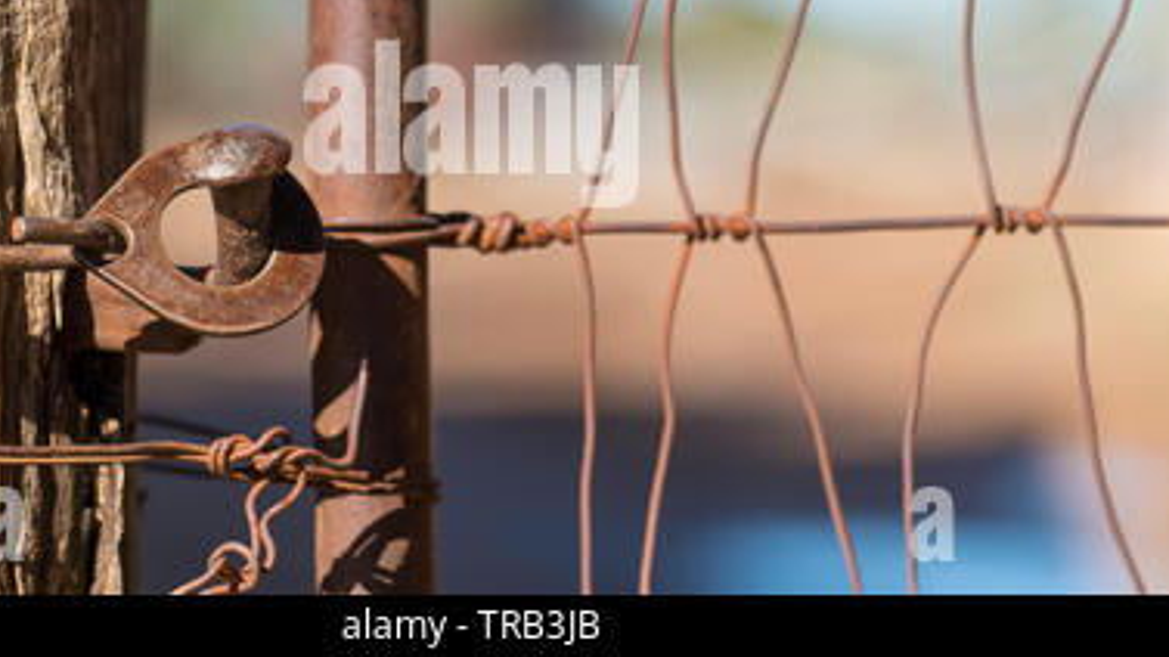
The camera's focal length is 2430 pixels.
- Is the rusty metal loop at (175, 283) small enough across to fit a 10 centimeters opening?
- yes
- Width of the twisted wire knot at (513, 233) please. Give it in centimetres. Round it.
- around 1 centimeter
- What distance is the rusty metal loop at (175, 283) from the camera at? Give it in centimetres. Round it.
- around 59 centimeters
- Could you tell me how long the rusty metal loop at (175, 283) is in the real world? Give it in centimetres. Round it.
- around 7 centimeters
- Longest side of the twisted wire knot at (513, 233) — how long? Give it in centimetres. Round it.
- around 3 centimeters
